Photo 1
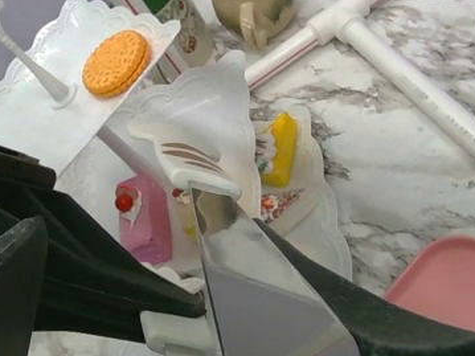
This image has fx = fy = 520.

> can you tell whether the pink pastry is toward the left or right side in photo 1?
Left.
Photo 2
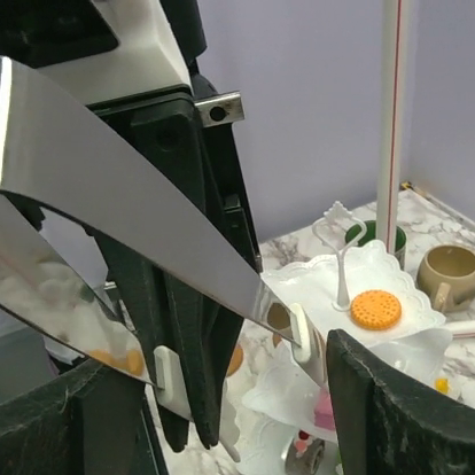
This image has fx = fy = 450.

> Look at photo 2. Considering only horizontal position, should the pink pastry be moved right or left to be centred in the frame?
Left.
